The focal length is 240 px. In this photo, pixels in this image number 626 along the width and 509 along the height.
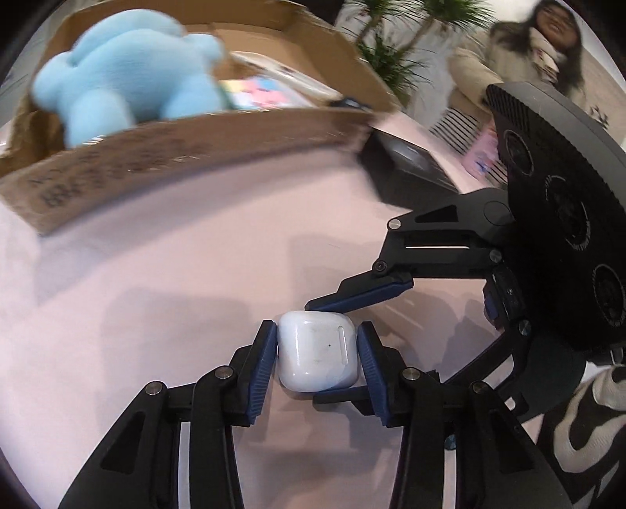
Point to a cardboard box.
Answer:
(187, 156)

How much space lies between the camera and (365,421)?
11.5cm

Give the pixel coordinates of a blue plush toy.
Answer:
[125,74]

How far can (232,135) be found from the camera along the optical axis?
155mm

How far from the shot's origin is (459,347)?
16.5 centimetres

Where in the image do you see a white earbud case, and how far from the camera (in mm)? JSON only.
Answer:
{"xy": [317, 350], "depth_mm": 115}

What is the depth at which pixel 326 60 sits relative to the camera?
287 mm

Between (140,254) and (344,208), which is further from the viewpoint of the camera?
(344,208)

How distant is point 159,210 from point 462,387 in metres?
0.201

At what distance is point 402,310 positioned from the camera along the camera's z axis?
6.57 inches

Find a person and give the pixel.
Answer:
(544, 51)

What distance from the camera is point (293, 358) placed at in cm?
11.2

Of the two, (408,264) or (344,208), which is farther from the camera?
(344,208)

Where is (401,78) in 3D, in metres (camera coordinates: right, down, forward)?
(0.512, -1.108, 1.040)

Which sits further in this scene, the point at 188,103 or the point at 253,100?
the point at 253,100

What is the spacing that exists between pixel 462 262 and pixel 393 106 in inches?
10.94

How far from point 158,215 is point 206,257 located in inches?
2.09

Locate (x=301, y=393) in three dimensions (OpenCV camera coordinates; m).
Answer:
(-0.007, 0.068, 0.117)

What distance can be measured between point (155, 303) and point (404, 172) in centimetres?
22.9

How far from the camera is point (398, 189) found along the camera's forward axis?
0.225m

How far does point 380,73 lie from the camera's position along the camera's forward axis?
1.045 m
